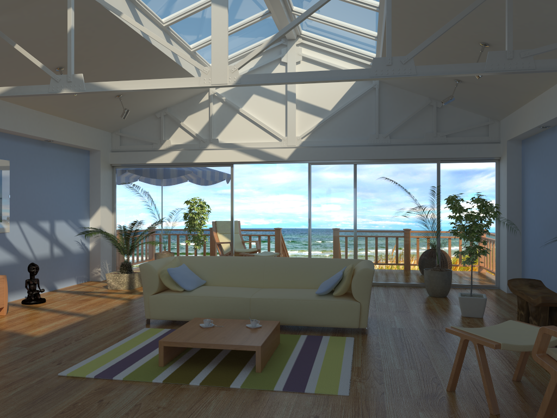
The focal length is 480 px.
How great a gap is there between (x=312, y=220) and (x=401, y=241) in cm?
144

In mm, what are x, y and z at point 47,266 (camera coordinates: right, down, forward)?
(-3389, 848, 7062)

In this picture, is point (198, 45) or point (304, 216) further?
point (304, 216)

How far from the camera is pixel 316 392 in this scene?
10.4ft

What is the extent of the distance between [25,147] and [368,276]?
499 centimetres

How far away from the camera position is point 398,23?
515cm

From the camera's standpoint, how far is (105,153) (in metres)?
8.28

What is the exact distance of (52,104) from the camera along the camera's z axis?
653cm

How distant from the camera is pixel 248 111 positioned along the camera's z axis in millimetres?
8071

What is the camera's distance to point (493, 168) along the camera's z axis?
7.41 metres

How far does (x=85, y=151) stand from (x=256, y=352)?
19.0 ft

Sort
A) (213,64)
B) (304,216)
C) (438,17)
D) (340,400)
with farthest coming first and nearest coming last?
(304,216)
(438,17)
(213,64)
(340,400)

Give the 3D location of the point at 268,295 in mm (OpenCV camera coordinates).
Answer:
(-101, 868, 4856)

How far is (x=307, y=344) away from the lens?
4.29 m

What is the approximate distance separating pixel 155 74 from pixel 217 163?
1.84m

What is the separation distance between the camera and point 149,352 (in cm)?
405

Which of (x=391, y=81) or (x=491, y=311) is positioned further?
(x=391, y=81)

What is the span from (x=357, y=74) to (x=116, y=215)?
5.98 m

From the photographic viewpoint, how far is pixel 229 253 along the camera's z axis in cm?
816

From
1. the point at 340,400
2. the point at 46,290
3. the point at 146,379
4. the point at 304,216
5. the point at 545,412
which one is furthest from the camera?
the point at 304,216

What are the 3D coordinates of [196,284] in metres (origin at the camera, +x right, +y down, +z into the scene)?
(-0.88, 0.81, 5.18)

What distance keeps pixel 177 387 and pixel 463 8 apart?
3.93 metres

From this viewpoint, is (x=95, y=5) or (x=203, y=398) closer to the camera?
(x=203, y=398)
